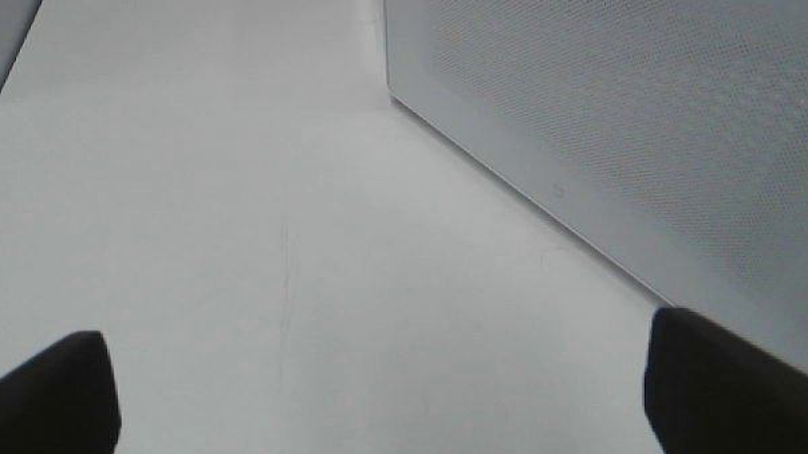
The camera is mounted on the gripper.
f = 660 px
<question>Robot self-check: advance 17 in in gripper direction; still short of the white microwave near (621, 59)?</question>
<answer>Nope.</answer>
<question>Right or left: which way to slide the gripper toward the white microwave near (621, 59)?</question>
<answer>right</answer>
